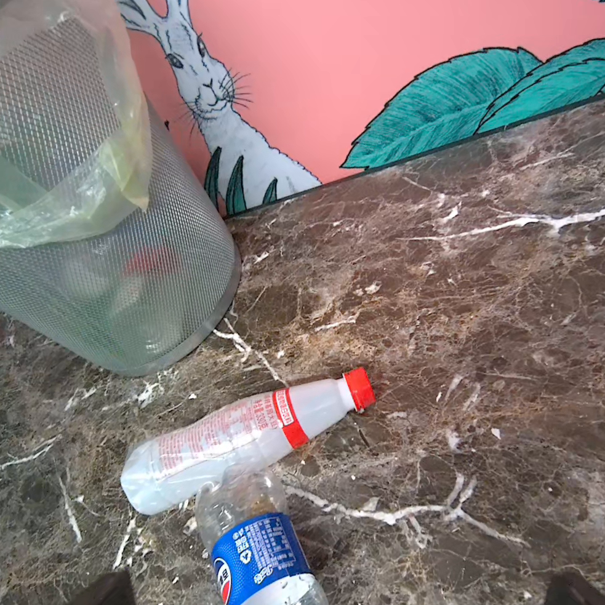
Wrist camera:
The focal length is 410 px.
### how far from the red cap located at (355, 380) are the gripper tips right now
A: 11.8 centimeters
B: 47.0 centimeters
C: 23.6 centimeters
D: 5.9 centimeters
C

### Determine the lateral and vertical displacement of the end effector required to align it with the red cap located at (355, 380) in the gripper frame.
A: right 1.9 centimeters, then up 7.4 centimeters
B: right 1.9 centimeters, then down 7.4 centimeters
B

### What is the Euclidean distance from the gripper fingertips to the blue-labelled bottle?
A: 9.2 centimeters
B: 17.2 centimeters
B

